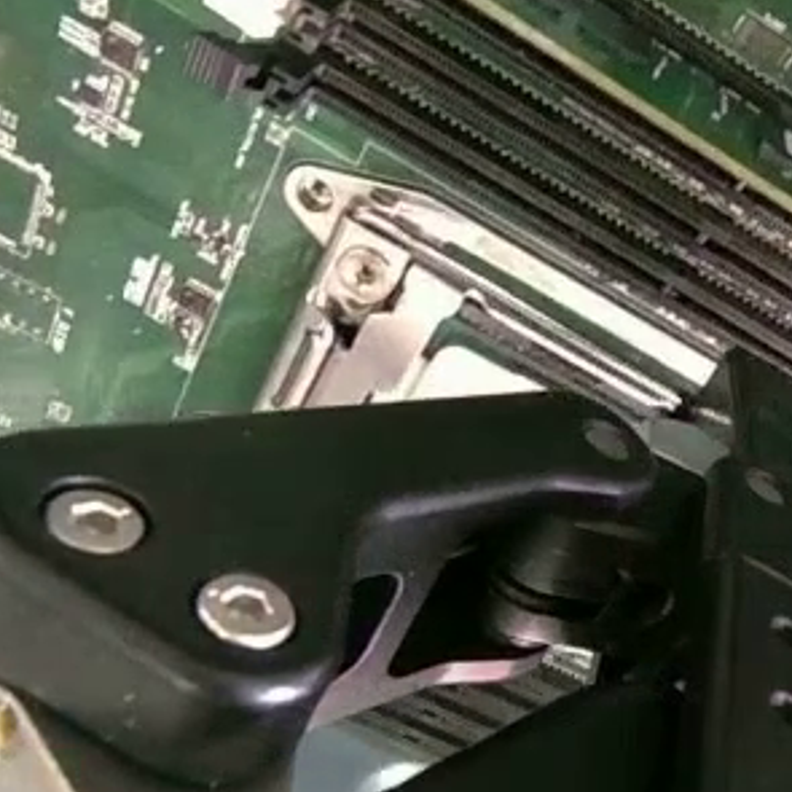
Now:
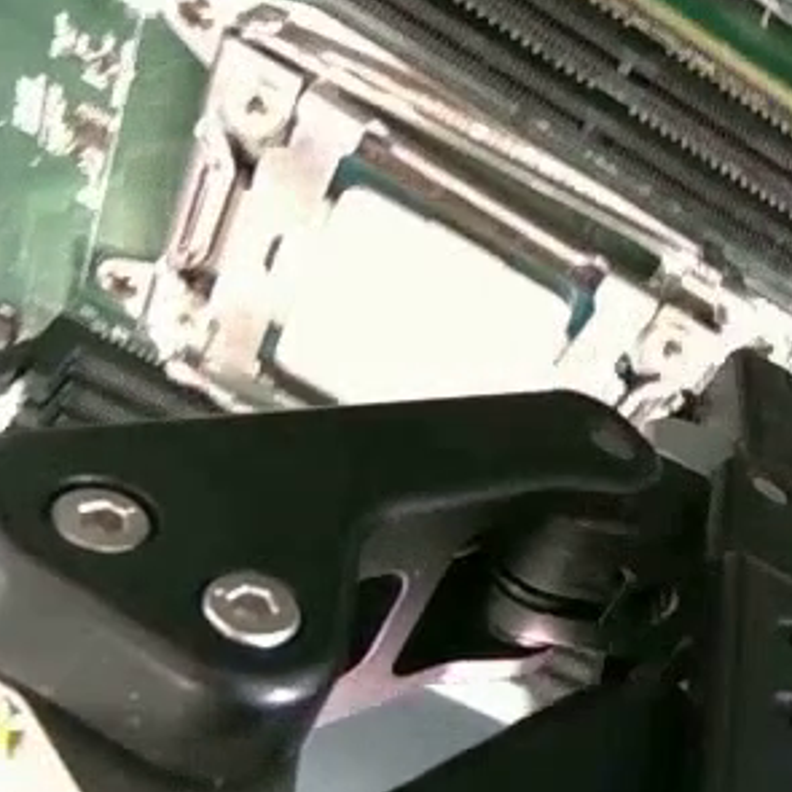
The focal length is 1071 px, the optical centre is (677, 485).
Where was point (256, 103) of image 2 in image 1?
[365, 274]
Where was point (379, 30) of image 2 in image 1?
[483, 210]
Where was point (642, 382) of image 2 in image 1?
hidden
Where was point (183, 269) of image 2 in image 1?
hidden
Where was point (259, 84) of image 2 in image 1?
[369, 258]
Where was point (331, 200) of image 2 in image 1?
[427, 357]
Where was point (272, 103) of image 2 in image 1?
[380, 274]
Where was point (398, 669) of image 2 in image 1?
on the gripper
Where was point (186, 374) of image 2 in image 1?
hidden
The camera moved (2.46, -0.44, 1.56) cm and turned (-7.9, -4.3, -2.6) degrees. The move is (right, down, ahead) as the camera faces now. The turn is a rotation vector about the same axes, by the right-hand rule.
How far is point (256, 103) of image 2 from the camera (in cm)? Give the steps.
Same point in image 1: (365, 274)
Lens distortion: small
With the camera's turn undone = (365, 274) rotated by (7.9, 4.3, 2.6) degrees = (454, 108)
Disparity in x = 454 - 256 = 198 px
Pixels from centre = 454 - 677 = -223 px
Depth = (focal length · move right - pixels from centre · move ahead) / disparity = (1071 · 2.46 - (-223) · 1.56) / 198 = (2634.66 - (-347.88)) / 198 = 2982.54 / 198 = 15.1 cm
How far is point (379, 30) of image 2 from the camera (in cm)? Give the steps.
Same point in image 1: (483, 210)
Lens distortion: small
With the camera's turn undone = (483, 210) rotated by (7.9, 4.3, 2.6) degrees = (575, 42)
Disparity in x = 575 - 379 = 196 px
Pixels from centre = 575 - 677 = -102 px
Depth = (focal length · move right - pixels from centre · move ahead) / disparity = (1071 · 2.46 - (-102) · 1.56) / 196 = (2634.66 - (-159.12)) / 196 = 2793.78 / 196 = 14.3 cm
